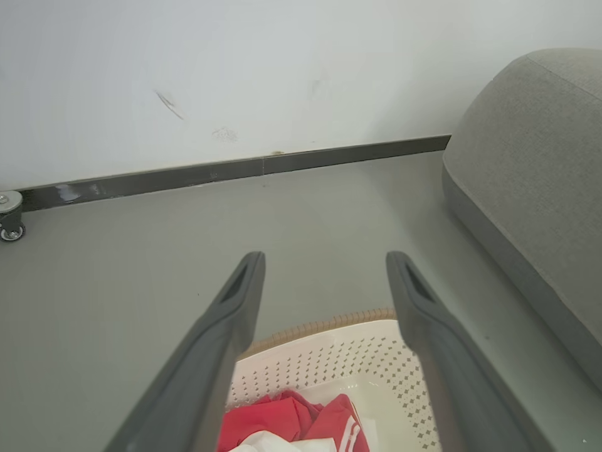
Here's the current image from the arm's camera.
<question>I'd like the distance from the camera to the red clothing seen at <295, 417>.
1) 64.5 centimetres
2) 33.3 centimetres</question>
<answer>2</answer>
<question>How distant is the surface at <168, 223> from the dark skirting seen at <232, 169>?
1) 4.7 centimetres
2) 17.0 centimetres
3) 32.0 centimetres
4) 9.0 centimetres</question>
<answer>2</answer>
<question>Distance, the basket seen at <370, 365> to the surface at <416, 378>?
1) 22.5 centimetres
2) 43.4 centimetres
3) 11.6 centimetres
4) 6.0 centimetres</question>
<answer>4</answer>
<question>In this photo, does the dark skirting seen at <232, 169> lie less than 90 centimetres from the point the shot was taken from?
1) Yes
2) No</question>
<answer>1</answer>
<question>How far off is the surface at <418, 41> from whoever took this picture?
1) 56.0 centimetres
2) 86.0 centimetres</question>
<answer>1</answer>
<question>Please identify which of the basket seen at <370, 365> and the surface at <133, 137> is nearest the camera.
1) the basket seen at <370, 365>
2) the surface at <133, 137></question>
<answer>1</answer>
